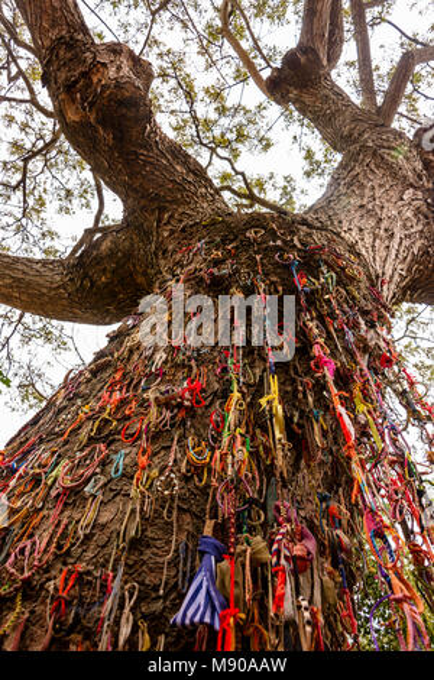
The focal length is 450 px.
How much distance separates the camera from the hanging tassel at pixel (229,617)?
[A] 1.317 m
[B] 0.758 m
B
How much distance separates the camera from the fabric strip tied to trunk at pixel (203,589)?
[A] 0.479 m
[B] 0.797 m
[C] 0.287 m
B
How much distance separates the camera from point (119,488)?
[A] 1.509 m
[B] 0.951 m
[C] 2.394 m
B
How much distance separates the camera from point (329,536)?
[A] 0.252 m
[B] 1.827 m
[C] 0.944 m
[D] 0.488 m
C
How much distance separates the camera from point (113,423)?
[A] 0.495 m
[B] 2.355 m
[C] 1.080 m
C
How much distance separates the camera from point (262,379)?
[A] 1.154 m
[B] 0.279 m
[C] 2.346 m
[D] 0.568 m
A
